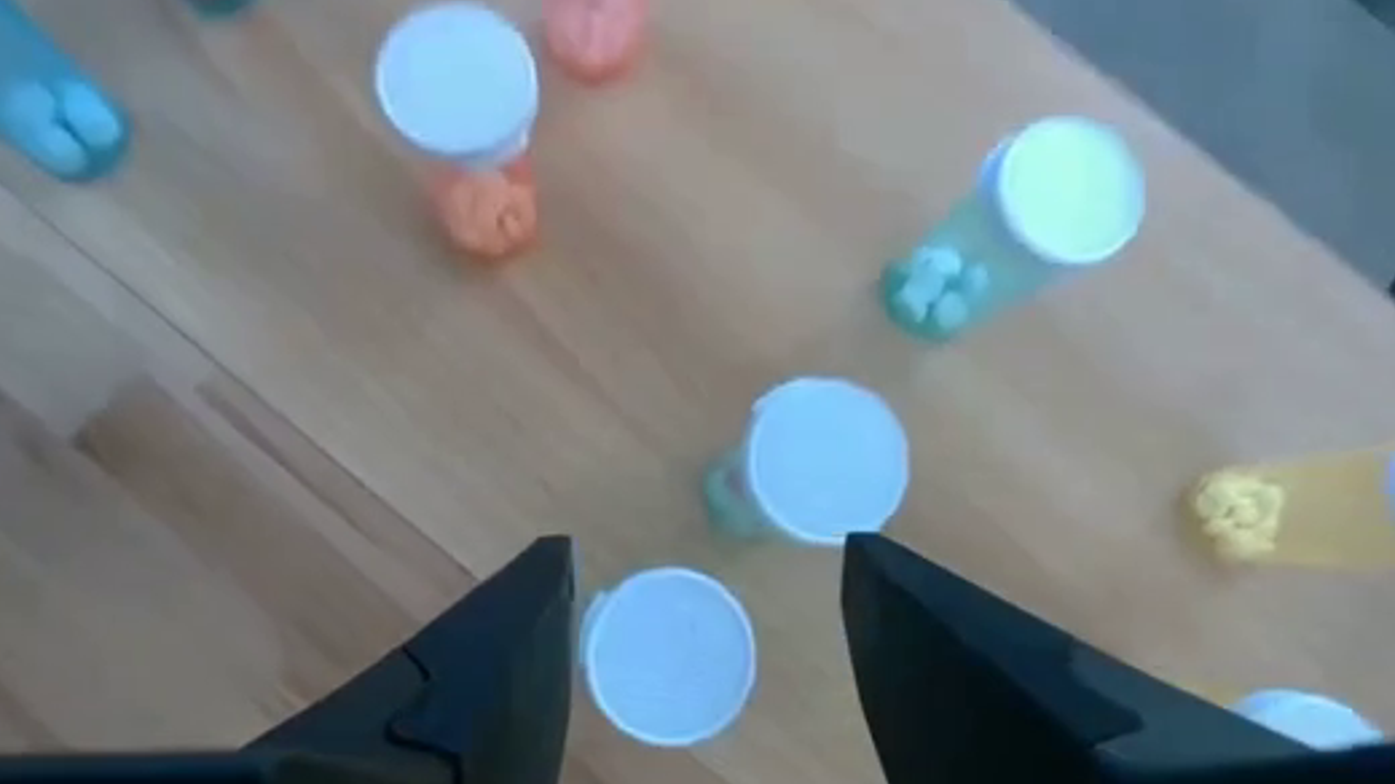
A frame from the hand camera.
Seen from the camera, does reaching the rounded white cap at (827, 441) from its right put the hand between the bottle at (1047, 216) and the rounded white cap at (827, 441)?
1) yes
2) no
1

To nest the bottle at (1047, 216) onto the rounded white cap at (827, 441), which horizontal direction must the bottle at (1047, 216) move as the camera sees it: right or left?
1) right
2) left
2

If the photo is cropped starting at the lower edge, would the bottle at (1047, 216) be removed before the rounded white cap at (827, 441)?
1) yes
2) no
2

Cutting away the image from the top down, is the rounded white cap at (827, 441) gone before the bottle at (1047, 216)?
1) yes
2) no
2

